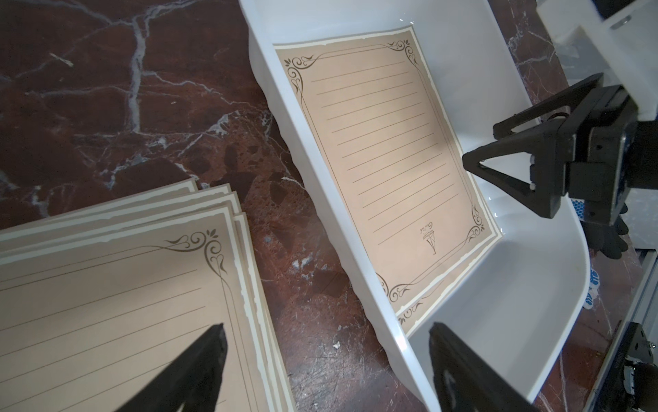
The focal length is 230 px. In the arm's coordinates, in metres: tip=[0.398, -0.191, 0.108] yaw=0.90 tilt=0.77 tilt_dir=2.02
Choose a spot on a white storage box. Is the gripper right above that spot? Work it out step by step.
White storage box: at (512, 308)
Going straight down, the gripper lands at: (280, 299)
Offset right in the picture ~ 0.231 m
Offset up in the picture ~ -0.018 m
Picture right, in the arm's axes = (cos(yaw), sin(yaw)) = (cos(0.90), sin(0.90)) = (0.622, 0.783)
Picture up, in the arm's axes = (-sin(yaw), cos(yaw)) = (-0.783, 0.622)
Move = offset right * picture right + offset up * picture up = 0.231 * (0.622, 0.783) + (-0.018) * (-0.783, 0.622) = (0.158, 0.170) m
Goal = tip + move = (0.398, -0.191) + (0.158, 0.170) = (0.556, -0.021) m
Distance to move = sqrt(0.158**2 + 0.170**2) = 0.232 m
Lined up (within 0.02 m)? 0.232 >= 0.02, so no
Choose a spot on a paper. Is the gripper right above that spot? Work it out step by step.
Paper: at (362, 84)
Going straight down, the gripper lands at: (280, 299)
Offset right in the picture ~ 0.074 m
Offset up in the picture ~ 0.191 m
Picture right, in the arm's axes = (cos(yaw), sin(yaw)) = (cos(0.90), sin(0.90)) = (0.622, 0.783)
Picture up, in the arm's axes = (-sin(yaw), cos(yaw)) = (-0.783, 0.622)
Move = offset right * picture right + offset up * picture up = 0.074 * (0.622, 0.783) + 0.191 * (-0.783, 0.622) = (-0.104, 0.177) m
Goal = tip + move = (0.398, -0.191) + (-0.104, 0.177) = (0.294, -0.014) m
Distance to move = sqrt((-0.104)**2 + 0.177**2) = 0.205 m
Lined up (within 0.02 m)? 0.205 >= 0.02, so no
